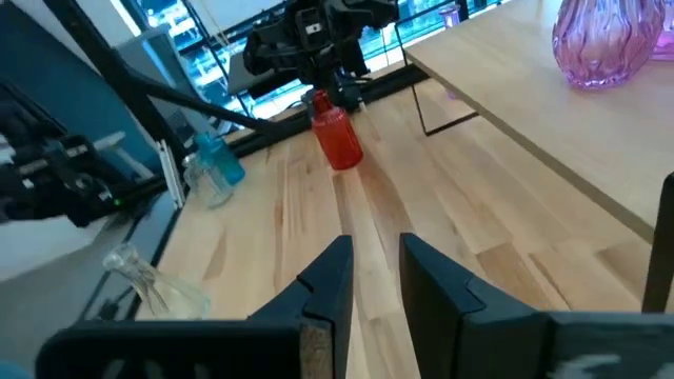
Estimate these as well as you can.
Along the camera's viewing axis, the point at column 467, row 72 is 34.5 centimetres out.
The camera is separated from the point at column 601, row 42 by 21.6 centimetres.
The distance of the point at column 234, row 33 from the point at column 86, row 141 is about 279.1 centimetres.
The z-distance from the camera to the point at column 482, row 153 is 47.0 centimetres.
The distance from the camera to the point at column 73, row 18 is 58.3 centimetres.
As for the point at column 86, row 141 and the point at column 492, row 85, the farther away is the point at column 86, row 141.
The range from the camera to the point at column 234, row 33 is 305.3 centimetres.
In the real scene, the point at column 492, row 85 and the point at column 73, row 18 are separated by 69.2 centimetres, point to point.
